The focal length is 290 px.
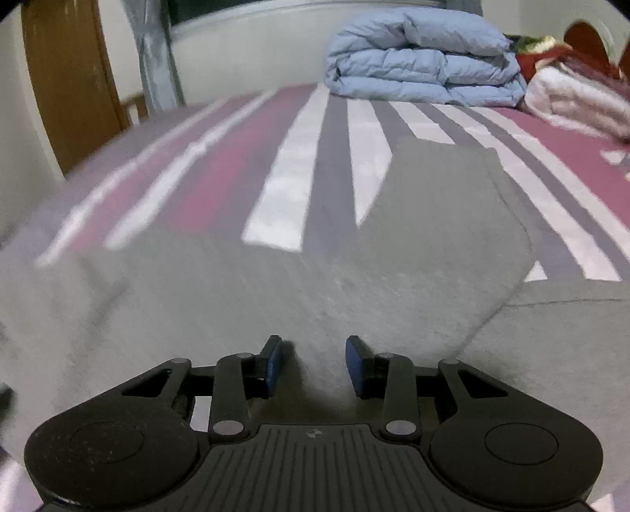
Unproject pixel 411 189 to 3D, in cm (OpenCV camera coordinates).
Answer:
(9.7, -8.5, 28.3)

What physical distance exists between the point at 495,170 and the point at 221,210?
33.5 cm

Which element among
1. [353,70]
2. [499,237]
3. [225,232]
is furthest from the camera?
[353,70]

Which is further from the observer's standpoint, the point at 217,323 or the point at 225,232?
the point at 225,232

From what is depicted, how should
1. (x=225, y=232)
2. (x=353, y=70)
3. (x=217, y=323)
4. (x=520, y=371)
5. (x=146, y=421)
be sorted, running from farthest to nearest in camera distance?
(x=353, y=70)
(x=225, y=232)
(x=217, y=323)
(x=520, y=371)
(x=146, y=421)

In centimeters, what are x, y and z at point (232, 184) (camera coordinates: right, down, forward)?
(-10.6, -10.8, 34.1)

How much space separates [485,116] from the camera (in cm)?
49.3

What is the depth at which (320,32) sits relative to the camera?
112.8 centimetres

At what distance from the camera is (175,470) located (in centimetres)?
4.0

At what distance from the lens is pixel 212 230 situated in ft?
0.899

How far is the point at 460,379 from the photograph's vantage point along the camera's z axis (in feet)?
0.244

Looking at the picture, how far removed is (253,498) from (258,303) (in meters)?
0.164

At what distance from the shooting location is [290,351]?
0.162 meters

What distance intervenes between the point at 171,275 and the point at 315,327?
132 millimetres

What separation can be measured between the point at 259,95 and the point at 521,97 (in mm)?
834

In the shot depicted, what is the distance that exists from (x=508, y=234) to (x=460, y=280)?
0.277 ft

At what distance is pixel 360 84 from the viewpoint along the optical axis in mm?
593

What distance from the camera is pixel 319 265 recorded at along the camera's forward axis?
21.7 centimetres

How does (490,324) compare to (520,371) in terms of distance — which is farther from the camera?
(490,324)

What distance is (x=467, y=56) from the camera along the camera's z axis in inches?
20.22

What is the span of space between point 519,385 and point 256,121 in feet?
2.079

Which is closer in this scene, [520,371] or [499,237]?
[520,371]

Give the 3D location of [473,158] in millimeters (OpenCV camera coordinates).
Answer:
(204, -149, 327)
